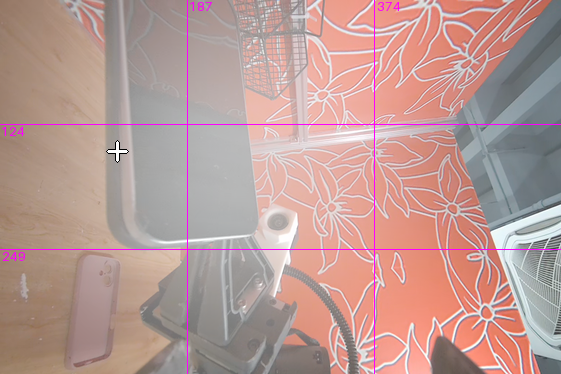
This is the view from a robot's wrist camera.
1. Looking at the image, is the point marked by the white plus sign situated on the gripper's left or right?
left
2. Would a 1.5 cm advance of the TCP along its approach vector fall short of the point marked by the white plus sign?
yep
